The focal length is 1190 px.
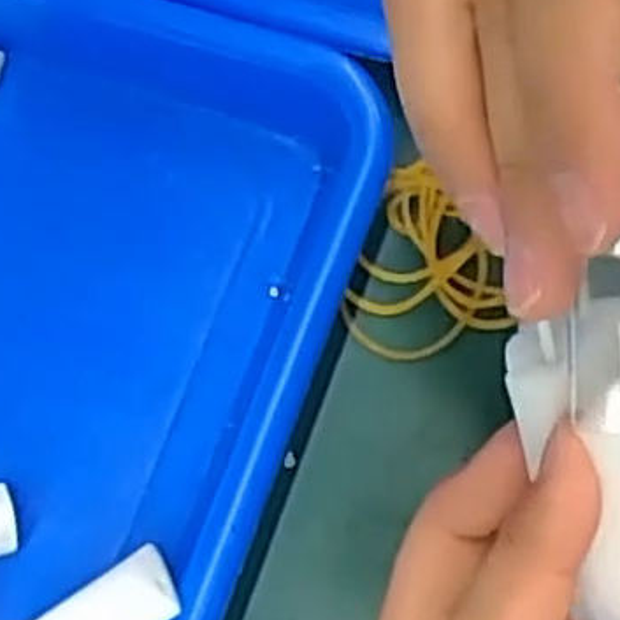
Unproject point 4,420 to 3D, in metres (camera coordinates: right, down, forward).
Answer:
(-0.080, 0.029, 0.318)

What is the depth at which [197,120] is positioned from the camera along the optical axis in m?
0.34

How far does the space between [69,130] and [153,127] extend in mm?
25

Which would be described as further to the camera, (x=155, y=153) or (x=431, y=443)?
(x=155, y=153)

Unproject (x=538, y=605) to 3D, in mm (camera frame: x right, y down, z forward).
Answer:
(37, 47, 193)

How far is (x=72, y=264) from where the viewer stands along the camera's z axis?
0.34m

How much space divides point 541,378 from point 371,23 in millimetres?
139

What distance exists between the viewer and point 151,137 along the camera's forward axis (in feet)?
1.11

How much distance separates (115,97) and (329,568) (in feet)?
0.48

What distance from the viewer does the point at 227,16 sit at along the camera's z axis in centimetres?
31.7

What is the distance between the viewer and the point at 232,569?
284 millimetres

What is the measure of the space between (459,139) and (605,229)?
1.47 inches

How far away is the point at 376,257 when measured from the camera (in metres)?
0.32

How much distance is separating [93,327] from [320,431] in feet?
0.23

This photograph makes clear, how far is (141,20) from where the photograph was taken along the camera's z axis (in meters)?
0.32

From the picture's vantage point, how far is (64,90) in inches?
13.63

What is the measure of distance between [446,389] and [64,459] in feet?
0.33

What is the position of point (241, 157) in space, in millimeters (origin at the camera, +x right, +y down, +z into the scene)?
(-19, -43, 333)

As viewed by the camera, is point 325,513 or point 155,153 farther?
point 155,153

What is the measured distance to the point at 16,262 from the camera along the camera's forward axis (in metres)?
0.34
